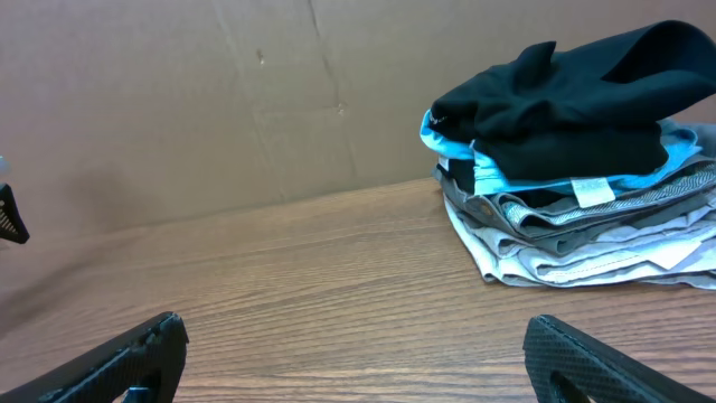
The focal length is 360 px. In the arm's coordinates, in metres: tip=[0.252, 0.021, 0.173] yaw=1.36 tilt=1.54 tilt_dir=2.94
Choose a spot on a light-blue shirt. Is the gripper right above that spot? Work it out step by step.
Light-blue shirt: pixel (454, 141)
Where the gripper would land: below the image
Offset right in the image ≈ 0.099 m
Offset up in the image ≈ 0.340 m
Image right, in the arm's axes = (cos(yaw), sin(yaw)) = (cos(1.36), sin(1.36)) = (0.209, 0.978)
Image up, in the arm's axes = (-sin(yaw), cos(yaw)) = (-0.978, 0.209)
Move = offset right · image right + offset up · image up = 0.099 · (0.209, 0.978) + 0.340 · (-0.978, 0.209) = (-0.312, 0.168) m
Target = tip + move = (0.252, 0.021) + (-0.312, 0.168) = (-0.060, 0.189) m
Length of the move = √((-0.312)² + 0.168²) = 0.354 m
Lined up (within 0.02 m)? 0.354 ≥ 0.02, so no
